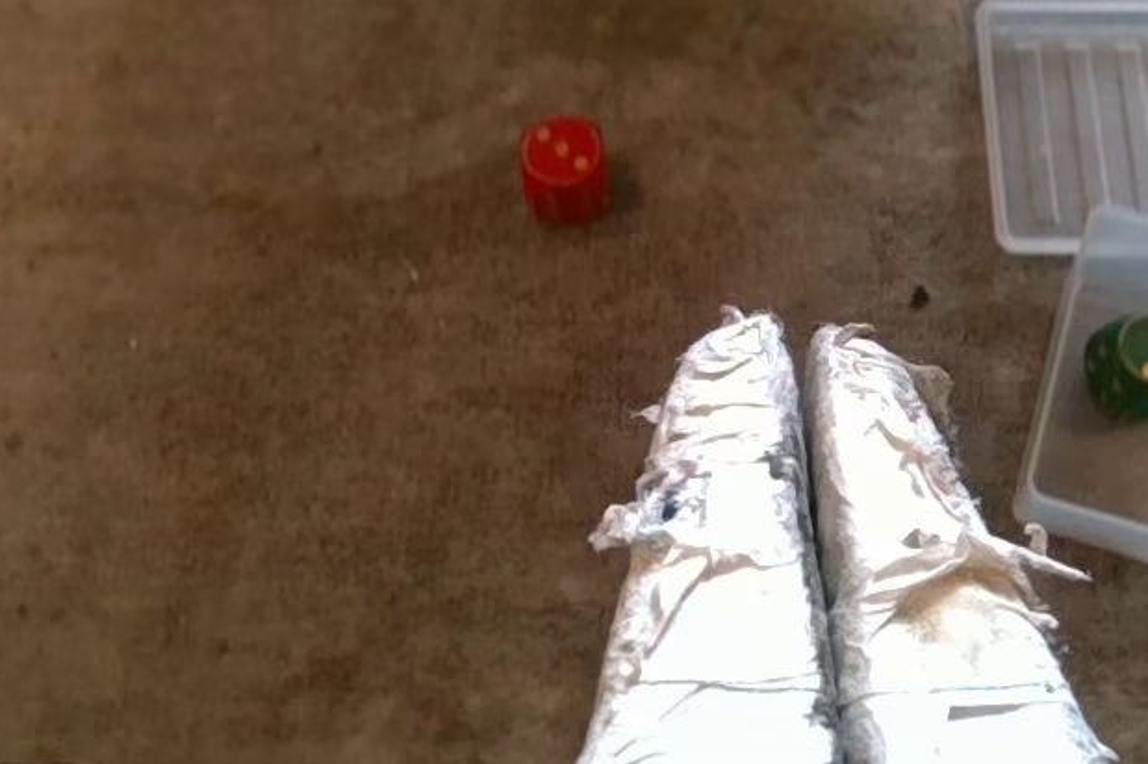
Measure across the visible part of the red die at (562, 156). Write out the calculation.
Actual span ≈ 6.2 cm
Edge pixels: (559, 118), (569, 223)
Span in the image = sqrt((569 - 559)^2 + (223 - 118)^2) = 105 px
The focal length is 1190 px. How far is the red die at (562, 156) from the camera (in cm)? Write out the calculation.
Distance = focal length * actual span / span in the image = 1190 * 6.2 / 105 = 70.3 cm
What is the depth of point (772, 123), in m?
0.76
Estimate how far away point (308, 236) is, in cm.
74.1
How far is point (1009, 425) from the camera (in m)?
0.70
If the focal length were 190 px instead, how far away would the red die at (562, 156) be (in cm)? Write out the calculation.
Distance = focal length * actual span / span in the image = 190 * 6.2 / 105 = 11.2 cm
